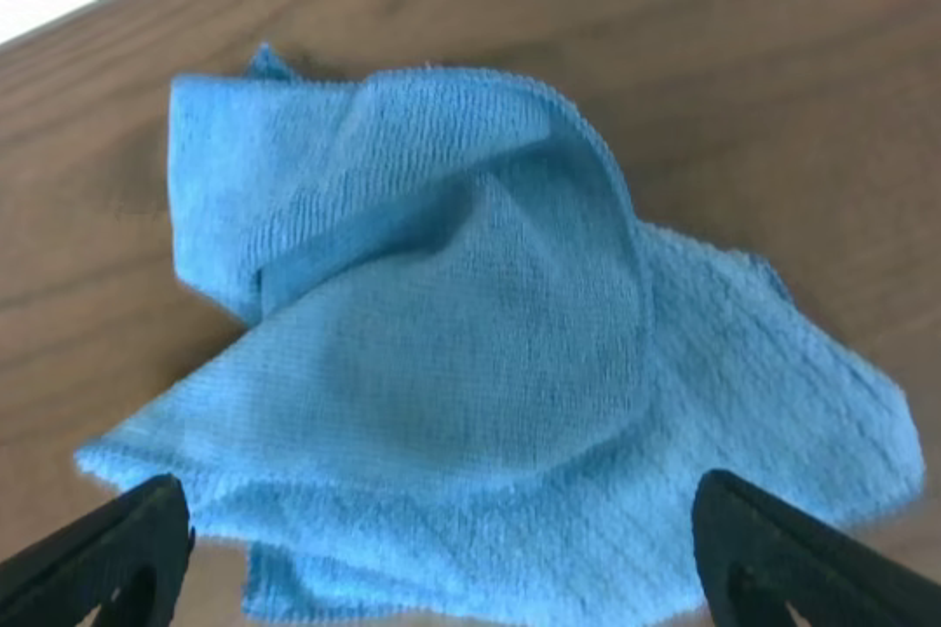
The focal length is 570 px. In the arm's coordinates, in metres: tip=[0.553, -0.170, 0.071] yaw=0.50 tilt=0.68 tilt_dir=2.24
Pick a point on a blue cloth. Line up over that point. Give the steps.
Blue cloth: pixel (514, 357)
Going straight down, the gripper lands at: (454, 499)
Error right in the image ≈ 0.015 m
Error up in the image ≈ 0.034 m
Image right, in the arm's axes = (cos(yaw), sin(yaw)) = (cos(0.50), sin(0.50)) = (0.878, 0.479)
Image up, in the arm's axes = (-sin(yaw), cos(yaw)) = (-0.479, 0.878)
Move = error right · image right + error up · image up = 0.015 · (0.878, 0.479) + 0.034 · (-0.479, 0.878) = (-0.003, 0.037) m
Target = tip + move = (0.553, -0.170) + (-0.003, 0.037) = (0.550, -0.133) m
Length of the move = √((-0.003)² + 0.037²) = 0.037 m
Lined up before the move (within 0.02 m)? 0.037 ≥ 0.02, so no
